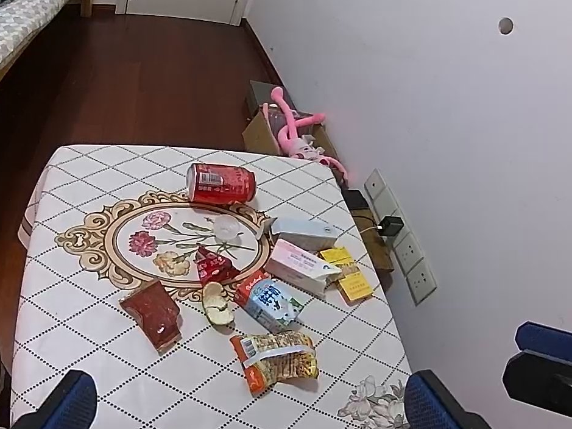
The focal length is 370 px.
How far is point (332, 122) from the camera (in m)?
1.36
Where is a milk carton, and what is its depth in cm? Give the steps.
Pixel: (268, 303)
Opposite edges: (243, 281), (293, 322)
Apparent size = √((293 − 243)² + (322 − 281)²) = 65 px
Real size ≈ 8.9 cm
Depth = focal length × real size / apparent size = 370 × 8.9 / 65 = 50.7 cm
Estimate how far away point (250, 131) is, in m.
1.36
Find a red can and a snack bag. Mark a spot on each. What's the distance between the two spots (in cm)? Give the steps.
Red can: at (222, 184), depth ≈ 58.9 cm
Snack bag: at (276, 361), depth ≈ 46.3 cm
Difference in the image plane ≈ 26.3 cm
Depth difference = 58.9 − 46.3 = 12.6 cm
Distance = √(difference in the image plane² + depth difference²) = √(26.3² + 12.6²) = 29.2 cm
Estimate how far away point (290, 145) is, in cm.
124.7
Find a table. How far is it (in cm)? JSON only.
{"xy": [185, 399], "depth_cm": 43.0}
